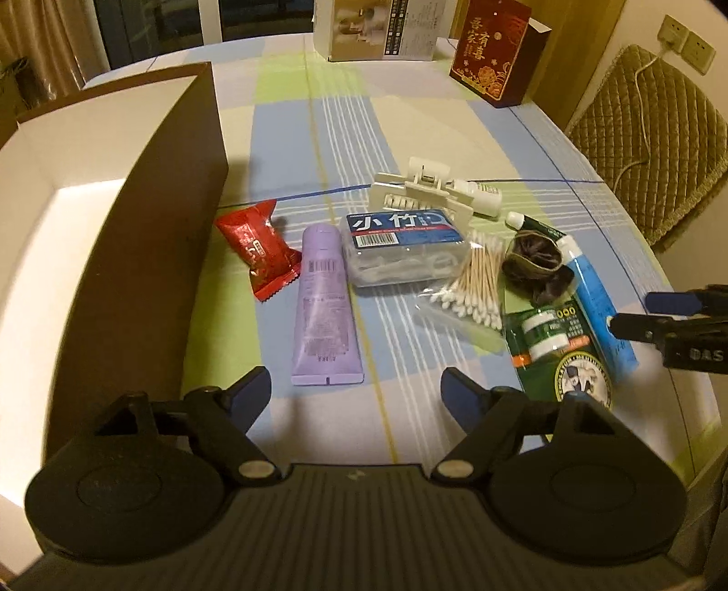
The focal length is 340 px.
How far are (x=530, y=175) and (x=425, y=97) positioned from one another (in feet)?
0.598

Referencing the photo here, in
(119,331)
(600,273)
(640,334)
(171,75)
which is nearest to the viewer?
(119,331)

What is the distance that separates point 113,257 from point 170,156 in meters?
0.081

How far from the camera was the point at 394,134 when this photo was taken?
0.353m

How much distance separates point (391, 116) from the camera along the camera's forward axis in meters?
0.373

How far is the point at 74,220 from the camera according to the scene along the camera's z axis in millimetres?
259

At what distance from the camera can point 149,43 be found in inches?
70.15

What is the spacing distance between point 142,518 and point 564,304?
1.016 ft

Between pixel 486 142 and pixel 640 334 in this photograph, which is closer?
pixel 640 334

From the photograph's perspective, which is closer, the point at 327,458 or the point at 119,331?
the point at 119,331

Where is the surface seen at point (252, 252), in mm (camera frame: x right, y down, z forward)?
(-73, -26, 230)

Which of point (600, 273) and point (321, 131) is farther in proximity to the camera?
point (321, 131)

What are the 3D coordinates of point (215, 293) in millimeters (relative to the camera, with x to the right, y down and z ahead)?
(-104, 2, 235)

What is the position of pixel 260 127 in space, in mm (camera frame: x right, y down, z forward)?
(-108, -183, 341)

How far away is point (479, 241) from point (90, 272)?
0.253 m

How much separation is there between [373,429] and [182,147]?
8.56 inches

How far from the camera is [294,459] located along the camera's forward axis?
18.4 cm

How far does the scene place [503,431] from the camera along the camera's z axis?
7.3 centimetres

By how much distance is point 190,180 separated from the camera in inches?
8.22

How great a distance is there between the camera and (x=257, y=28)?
6.723 ft

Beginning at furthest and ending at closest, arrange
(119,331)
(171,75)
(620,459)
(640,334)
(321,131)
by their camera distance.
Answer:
(321,131), (171,75), (640,334), (119,331), (620,459)

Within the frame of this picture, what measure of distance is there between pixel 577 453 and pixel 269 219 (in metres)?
0.230

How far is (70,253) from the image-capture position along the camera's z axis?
9.43 inches
